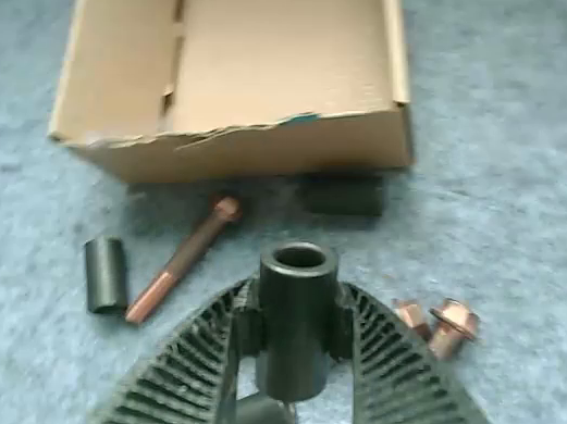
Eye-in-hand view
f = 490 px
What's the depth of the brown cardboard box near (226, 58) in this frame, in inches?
It's about 10.7 inches away.

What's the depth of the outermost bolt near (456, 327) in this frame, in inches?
It's about 7.2 inches away.

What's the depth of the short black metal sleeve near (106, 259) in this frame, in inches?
It's about 9.0 inches away.

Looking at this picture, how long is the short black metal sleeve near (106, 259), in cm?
Somewhere around 3.5 centimeters.

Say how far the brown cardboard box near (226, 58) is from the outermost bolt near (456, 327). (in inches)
About 7.3 inches apart.

